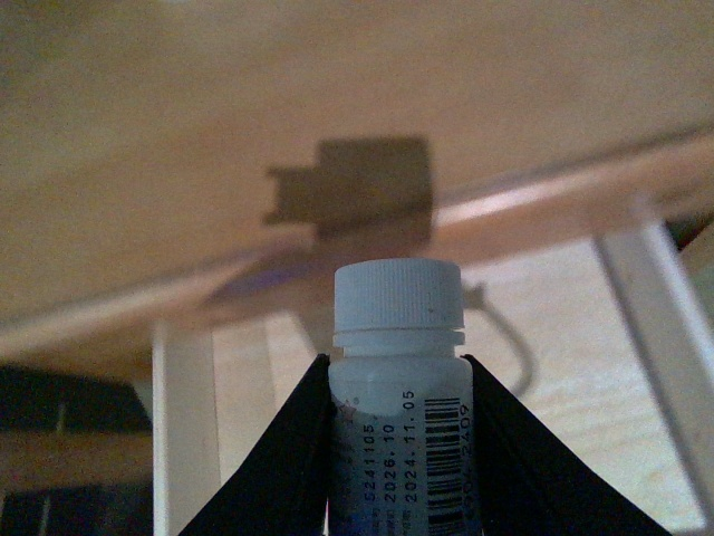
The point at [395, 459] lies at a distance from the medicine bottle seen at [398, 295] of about three centimetres.
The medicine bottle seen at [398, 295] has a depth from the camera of eight centimetres.
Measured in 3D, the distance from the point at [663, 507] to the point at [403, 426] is twenty-seven centimetres.
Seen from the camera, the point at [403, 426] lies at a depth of eight centimetres.
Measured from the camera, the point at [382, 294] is eight centimetres away.
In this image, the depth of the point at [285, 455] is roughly seven centimetres.
